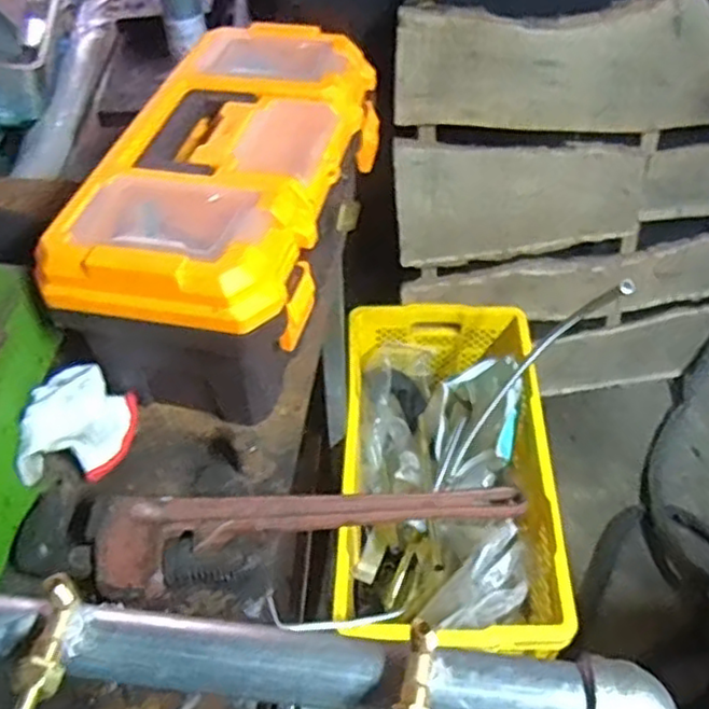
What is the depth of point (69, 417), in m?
0.625
